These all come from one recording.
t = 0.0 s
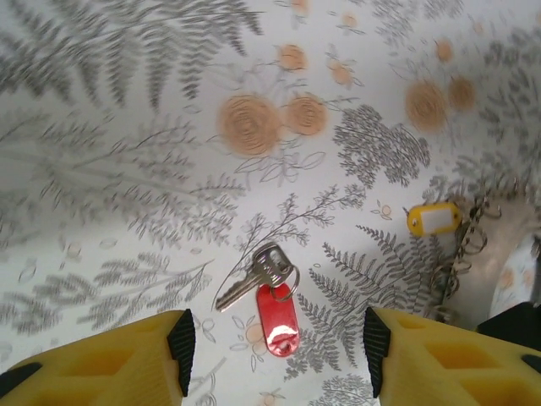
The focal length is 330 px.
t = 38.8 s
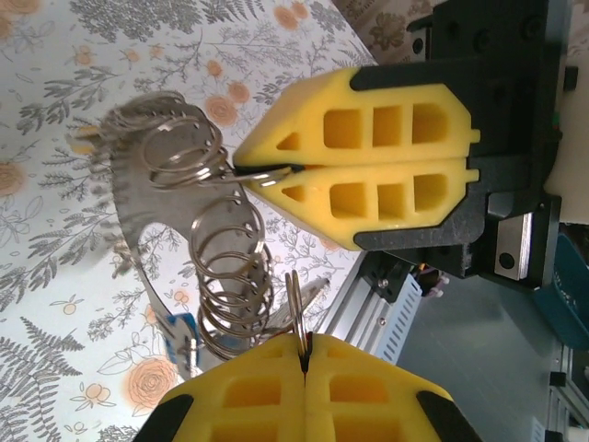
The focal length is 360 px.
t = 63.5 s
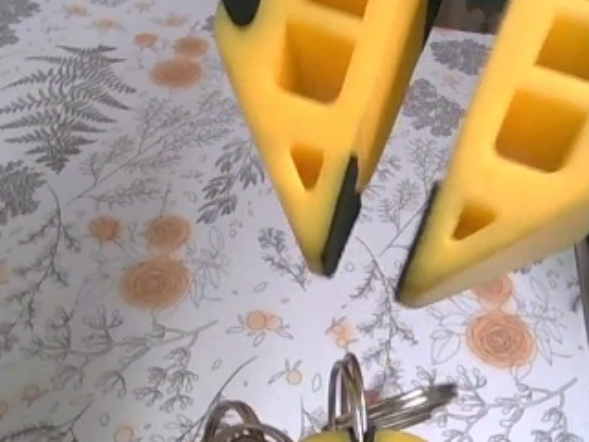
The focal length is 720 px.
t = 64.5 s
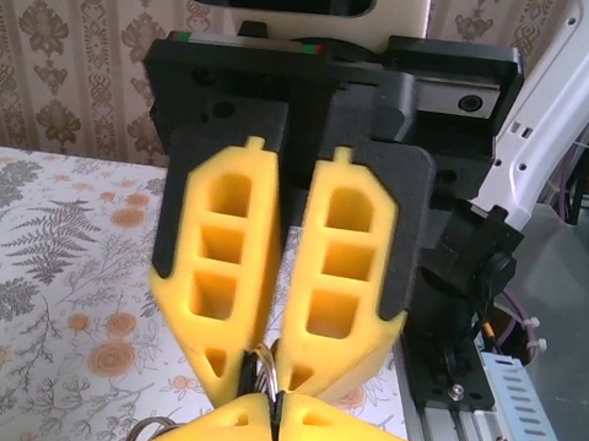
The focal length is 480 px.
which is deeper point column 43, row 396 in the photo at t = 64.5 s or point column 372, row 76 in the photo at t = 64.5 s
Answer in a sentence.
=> As for point column 43, row 396 in the photo at t = 64.5 s and point column 372, row 76 in the photo at t = 64.5 s, the farther away is point column 43, row 396 in the photo at t = 64.5 s.
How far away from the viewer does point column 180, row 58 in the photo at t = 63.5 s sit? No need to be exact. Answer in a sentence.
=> Point column 180, row 58 in the photo at t = 63.5 s is at a depth of 59 cm.
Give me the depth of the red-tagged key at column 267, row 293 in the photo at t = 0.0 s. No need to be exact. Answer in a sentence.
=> Seen from the camera, the red-tagged key at column 267, row 293 in the photo at t = 0.0 s lies at a depth of 20 cm.
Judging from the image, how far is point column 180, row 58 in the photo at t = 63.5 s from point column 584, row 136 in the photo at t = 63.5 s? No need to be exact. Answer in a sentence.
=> The distance from point column 180, row 58 in the photo at t = 63.5 s to point column 584, row 136 in the photo at t = 63.5 s is 53 cm.
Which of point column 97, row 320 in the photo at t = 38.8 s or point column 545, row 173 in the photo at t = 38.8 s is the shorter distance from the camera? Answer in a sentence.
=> Depth-wise, of point column 97, row 320 in the photo at t = 38.8 s and point column 545, row 173 in the photo at t = 38.8 s, the nearer is point column 545, row 173 in the photo at t = 38.8 s.
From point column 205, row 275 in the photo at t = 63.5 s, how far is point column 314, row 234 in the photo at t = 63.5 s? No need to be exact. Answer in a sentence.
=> Measured in 3D, the distance from point column 205, row 275 in the photo at t = 63.5 s to point column 314, row 234 in the photo at t = 63.5 s is 34 cm.
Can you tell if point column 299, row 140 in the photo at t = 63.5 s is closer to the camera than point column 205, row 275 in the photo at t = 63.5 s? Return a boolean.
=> True
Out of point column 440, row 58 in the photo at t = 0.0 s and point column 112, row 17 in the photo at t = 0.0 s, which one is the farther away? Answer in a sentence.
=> From the camera's viewpoint, the farther of point column 440, row 58 in the photo at t = 0.0 s and point column 112, row 17 in the photo at t = 0.0 s is point column 440, row 58 in the photo at t = 0.0 s.
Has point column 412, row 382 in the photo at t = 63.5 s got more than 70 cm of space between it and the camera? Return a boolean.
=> False
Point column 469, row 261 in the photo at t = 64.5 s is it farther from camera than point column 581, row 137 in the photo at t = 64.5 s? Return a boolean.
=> False
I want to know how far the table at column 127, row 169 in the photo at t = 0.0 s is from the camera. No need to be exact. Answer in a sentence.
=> Seen from the camera, the table at column 127, row 169 in the photo at t = 0.0 s lies at a depth of 18 cm.
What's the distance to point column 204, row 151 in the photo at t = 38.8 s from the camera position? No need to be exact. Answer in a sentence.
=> Point column 204, row 151 in the photo at t = 38.8 s appears at a camera distance of 10 cm.
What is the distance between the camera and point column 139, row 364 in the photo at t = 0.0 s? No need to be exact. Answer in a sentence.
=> The image puts point column 139, row 364 in the photo at t = 0.0 s at a depth of 6 cm.
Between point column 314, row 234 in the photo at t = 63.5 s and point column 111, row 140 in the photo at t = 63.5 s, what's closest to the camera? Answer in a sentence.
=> Between point column 314, row 234 in the photo at t = 63.5 s and point column 111, row 140 in the photo at t = 63.5 s, the lens is nearest to point column 314, row 234 in the photo at t = 63.5 s.
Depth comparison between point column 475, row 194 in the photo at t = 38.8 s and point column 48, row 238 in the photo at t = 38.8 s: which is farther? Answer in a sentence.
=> Between point column 48, row 238 in the photo at t = 38.8 s and point column 475, row 194 in the photo at t = 38.8 s, the one that lies farther from the camera is point column 48, row 238 in the photo at t = 38.8 s.
